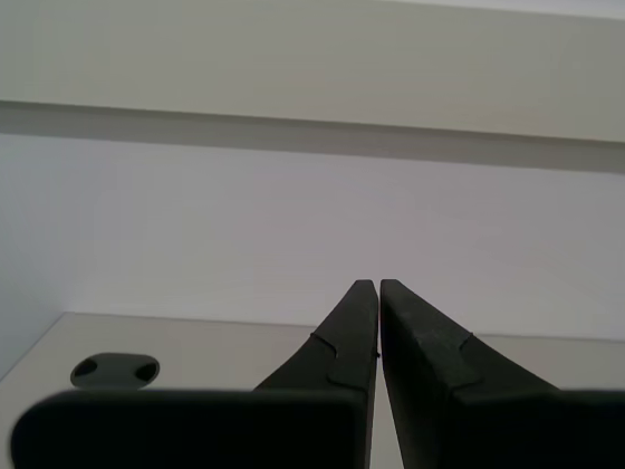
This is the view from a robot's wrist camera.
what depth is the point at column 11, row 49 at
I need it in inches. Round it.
Roughly 18 inches.
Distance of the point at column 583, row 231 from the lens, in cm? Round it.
About 56 centimetres from the camera.
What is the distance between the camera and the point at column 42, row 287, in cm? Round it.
Roughly 60 centimetres.
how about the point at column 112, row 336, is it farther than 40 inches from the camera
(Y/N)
N
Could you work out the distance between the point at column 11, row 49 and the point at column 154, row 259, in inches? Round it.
~11 inches
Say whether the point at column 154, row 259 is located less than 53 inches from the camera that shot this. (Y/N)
Y
